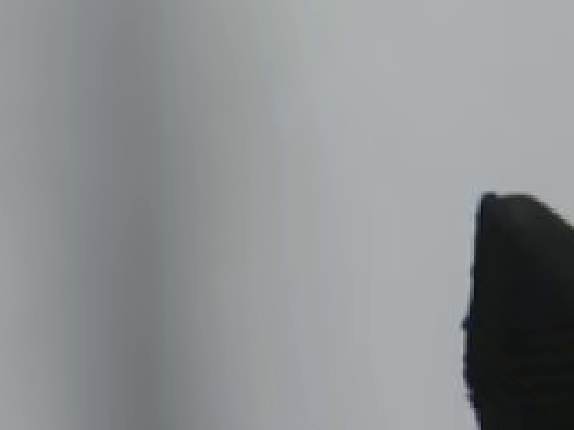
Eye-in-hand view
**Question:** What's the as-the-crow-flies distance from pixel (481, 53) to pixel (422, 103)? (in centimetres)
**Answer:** 3 cm

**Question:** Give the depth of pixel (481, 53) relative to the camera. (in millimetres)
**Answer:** 449 mm

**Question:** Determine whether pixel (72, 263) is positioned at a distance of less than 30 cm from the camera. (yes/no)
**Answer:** no

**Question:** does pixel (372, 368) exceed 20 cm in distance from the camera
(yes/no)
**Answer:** yes

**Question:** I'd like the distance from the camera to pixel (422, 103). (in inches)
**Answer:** 17 in

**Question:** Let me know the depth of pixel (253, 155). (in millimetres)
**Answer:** 425 mm

